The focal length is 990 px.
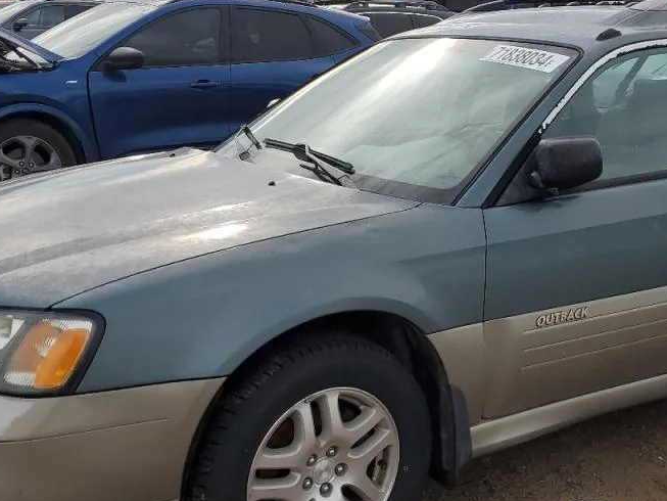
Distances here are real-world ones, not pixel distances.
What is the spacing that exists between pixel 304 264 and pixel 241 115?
17.1ft

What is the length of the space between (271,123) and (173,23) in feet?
13.5

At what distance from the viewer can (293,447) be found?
2.77 meters

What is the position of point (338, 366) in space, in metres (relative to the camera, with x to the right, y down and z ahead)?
(0.02, 0.32, 2.77)

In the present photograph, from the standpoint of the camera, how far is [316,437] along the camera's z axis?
9.20 ft

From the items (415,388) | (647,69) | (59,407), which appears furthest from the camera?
(647,69)

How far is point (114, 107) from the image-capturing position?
7.50 m

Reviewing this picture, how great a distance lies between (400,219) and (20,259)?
1.07 metres

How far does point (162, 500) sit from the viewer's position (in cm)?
262

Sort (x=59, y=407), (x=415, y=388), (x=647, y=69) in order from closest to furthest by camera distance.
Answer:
1. (x=59, y=407)
2. (x=415, y=388)
3. (x=647, y=69)

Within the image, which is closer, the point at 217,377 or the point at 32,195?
the point at 217,377

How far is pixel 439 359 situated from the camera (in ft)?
9.77

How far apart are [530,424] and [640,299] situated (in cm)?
60

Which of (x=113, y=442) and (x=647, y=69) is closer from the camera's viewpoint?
(x=113, y=442)

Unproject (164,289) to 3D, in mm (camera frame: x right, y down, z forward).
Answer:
(-430, 103, 2596)

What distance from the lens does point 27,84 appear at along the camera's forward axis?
734 centimetres

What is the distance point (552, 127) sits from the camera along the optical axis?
326 centimetres

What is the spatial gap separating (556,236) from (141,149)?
16.3ft

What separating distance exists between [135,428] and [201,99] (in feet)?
17.9

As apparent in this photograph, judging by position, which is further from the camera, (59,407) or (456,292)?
(456,292)

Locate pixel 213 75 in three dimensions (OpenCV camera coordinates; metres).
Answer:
(-0.90, -1.33, 7.77)

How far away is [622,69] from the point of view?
3490 mm

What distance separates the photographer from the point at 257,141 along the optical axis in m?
3.88
